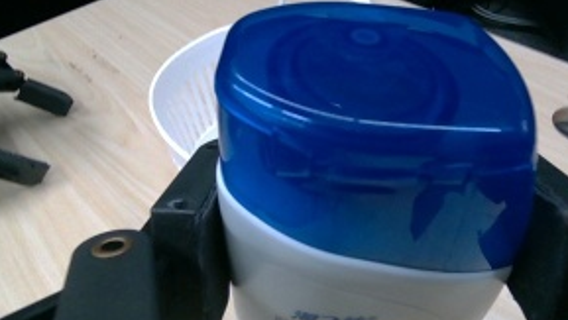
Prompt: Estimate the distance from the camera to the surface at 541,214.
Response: I'd say 7.2cm.

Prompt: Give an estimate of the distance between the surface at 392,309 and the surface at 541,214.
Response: Close to 3.1cm.

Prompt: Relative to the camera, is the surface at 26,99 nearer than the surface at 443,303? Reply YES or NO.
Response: NO

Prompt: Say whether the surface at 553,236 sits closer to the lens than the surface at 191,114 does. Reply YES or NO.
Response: YES

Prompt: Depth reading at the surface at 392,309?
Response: About 7.2cm.

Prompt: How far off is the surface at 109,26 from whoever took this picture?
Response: Approximately 51.1cm.

